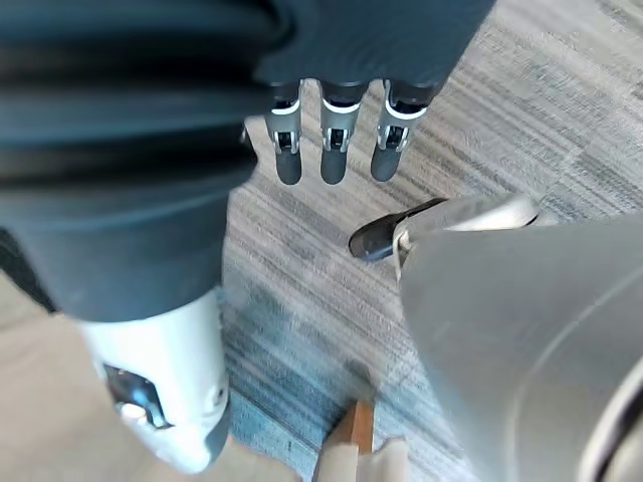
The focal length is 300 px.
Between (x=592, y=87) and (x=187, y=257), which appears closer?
(x=187, y=257)

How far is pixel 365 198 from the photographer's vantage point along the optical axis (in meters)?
0.555

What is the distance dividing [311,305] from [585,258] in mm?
502

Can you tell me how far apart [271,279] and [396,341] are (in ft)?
0.874

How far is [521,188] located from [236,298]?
56.0 centimetres

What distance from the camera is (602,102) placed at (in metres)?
0.488

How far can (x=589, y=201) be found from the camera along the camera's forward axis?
1.650 feet

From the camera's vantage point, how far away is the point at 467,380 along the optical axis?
125 mm

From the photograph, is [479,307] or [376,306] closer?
[479,307]

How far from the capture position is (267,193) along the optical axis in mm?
591

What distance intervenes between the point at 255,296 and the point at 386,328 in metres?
0.262

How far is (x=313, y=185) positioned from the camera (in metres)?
0.572

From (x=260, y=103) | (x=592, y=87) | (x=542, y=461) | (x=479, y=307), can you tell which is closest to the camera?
(x=260, y=103)

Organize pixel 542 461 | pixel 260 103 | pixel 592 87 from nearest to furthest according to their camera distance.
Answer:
pixel 260 103 < pixel 542 461 < pixel 592 87

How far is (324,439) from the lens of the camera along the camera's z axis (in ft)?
1.989

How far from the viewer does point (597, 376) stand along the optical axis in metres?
0.083

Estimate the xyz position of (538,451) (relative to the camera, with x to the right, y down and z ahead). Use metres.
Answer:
(0.069, 0.061, 0.091)

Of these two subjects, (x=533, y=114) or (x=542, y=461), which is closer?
(x=542, y=461)

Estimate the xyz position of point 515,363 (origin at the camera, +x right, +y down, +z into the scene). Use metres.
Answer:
(0.072, 0.039, 0.108)

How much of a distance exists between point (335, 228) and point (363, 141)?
16.5 centimetres

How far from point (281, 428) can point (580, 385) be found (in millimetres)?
644

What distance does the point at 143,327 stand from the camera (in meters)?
0.078

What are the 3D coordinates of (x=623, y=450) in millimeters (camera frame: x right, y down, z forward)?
(79, 50, 74)
